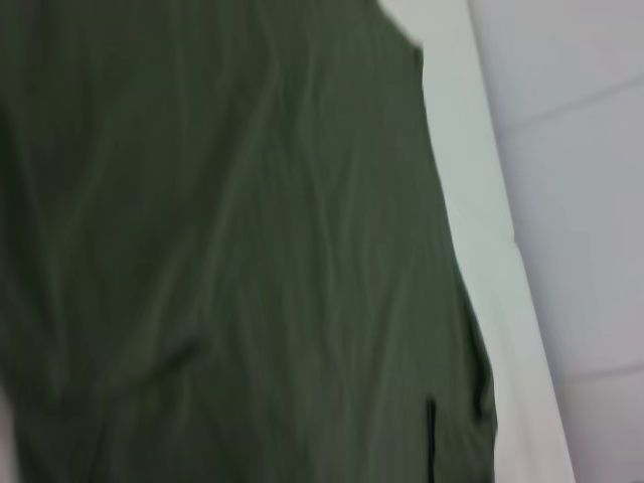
Q: Give me the depth of the point at (323, 379).
A: 355 millimetres
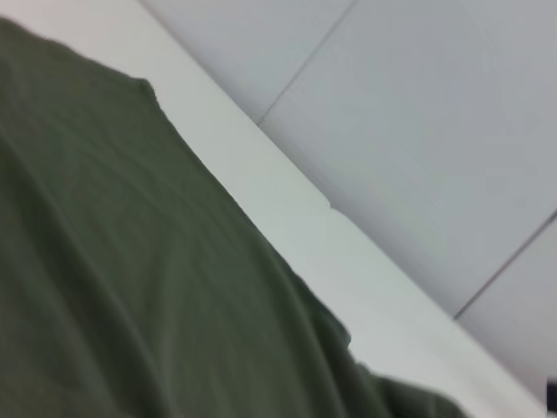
Q: Give me the depth of the point at (314, 134).
A: 1030 millimetres
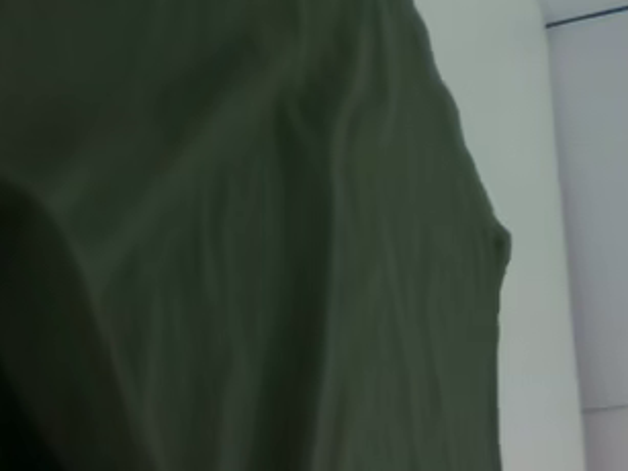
Q: Give me the depth of the point at (258, 281).
A: 365 millimetres
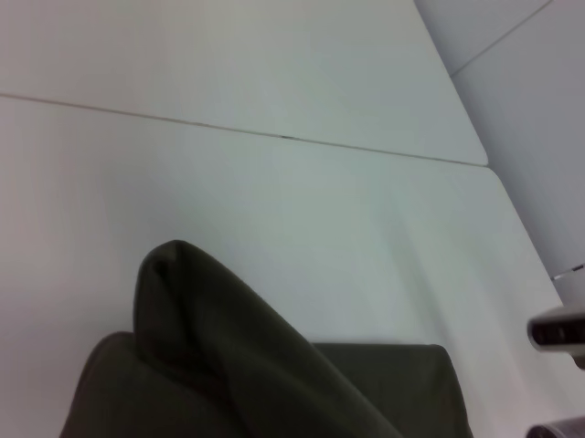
Q: Give me the depth of the point at (290, 166).
A: 558 millimetres
